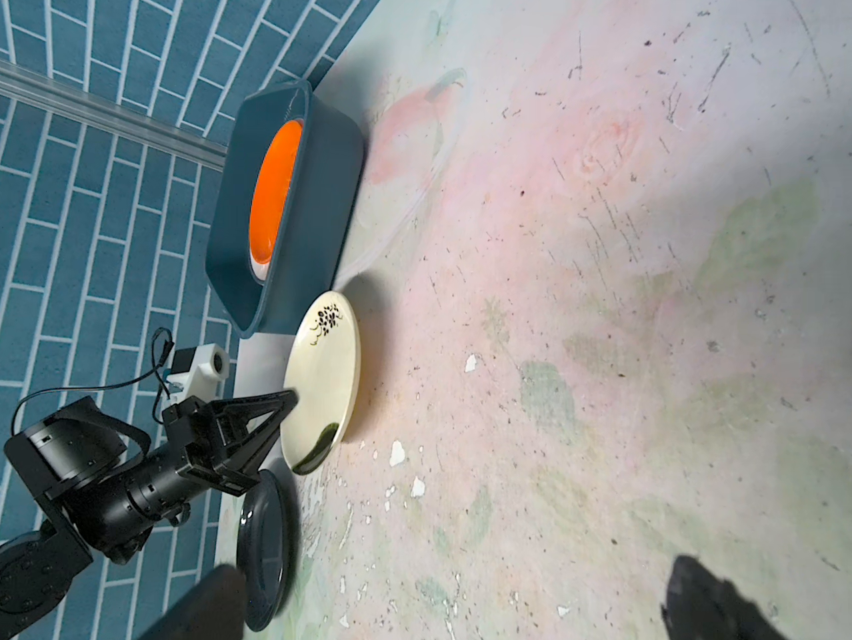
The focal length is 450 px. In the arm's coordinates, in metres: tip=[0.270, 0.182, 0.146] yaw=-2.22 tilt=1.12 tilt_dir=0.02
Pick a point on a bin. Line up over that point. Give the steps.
Bin: pixel (315, 204)
Where the gripper would land: (719, 535)
Offset right in the picture: about -0.287 m
Offset up in the picture: about 0.256 m
Picture right, in the arm's axes = (cos(yaw), sin(yaw)) = (cos(-2.22), sin(-2.22)) = (-0.605, -0.797)
Picture up, in the arm's axes = (-sin(yaw), cos(yaw)) = (0.797, -0.605)
Move = offset right * picture right + offset up * picture up = -0.287 * (-0.605, -0.797) + 0.256 * (0.797, -0.605) = (0.378, 0.074) m
Target = tip + move = (0.270, 0.182) + (0.378, 0.074) = (0.648, 0.256) m
Distance to move = sqrt(0.378^2 + 0.074^2) = 0.385 m
Lined up already (within 0.02 m)? 0.385 >= 0.02, so no
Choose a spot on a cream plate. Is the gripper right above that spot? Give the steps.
Cream plate: pixel (323, 378)
Where the gripper would land: (719, 535)
Offset right in the picture: about -0.322 m
Offset up in the picture: about 0.108 m
Picture right, in the arm's axes = (cos(yaw), sin(yaw)) = (cos(-2.22), sin(-2.22)) = (-0.605, -0.797)
Picture up, in the arm's axes = (-sin(yaw), cos(yaw)) = (0.797, -0.605)
Move = offset right * picture right + offset up * picture up = -0.322 * (-0.605, -0.797) + 0.108 * (0.797, -0.605) = (0.281, 0.191) m
Target = tip + move = (0.270, 0.182) + (0.281, 0.191) = (0.551, 0.373) m
Distance to move = sqrt(0.281^2 + 0.191^2) = 0.340 m
Lined up (within 0.02 m)? 0.340 >= 0.02, so no
